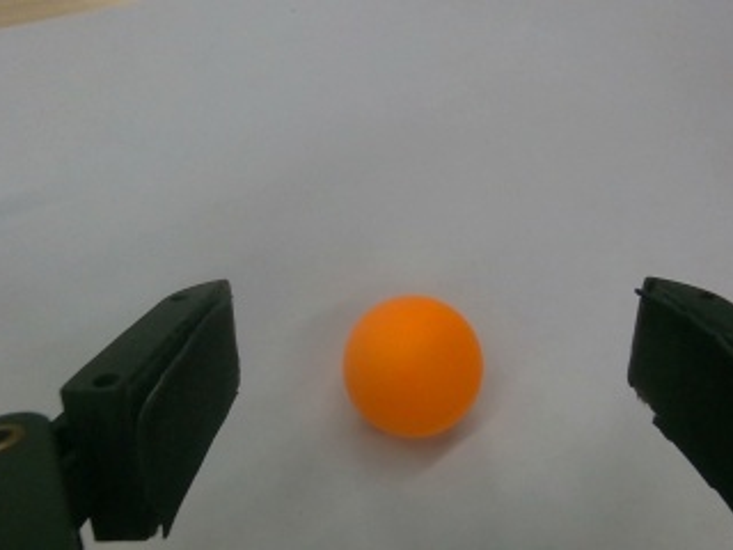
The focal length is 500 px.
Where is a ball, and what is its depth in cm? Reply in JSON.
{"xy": [413, 367], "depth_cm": 13.0}
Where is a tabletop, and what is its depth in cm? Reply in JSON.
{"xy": [539, 138], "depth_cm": 23.0}
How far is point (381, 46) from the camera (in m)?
0.254
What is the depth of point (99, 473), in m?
0.066
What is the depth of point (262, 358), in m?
0.162
